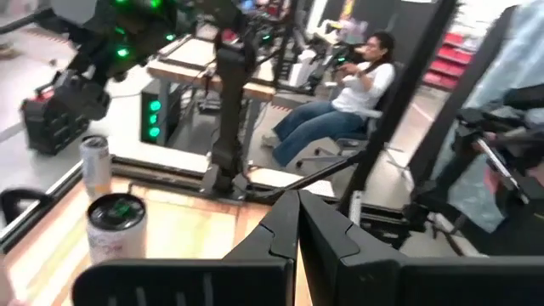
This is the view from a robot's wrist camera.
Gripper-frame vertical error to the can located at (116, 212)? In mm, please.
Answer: Down by 93 mm
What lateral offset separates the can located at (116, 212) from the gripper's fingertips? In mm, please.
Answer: Left by 169 mm
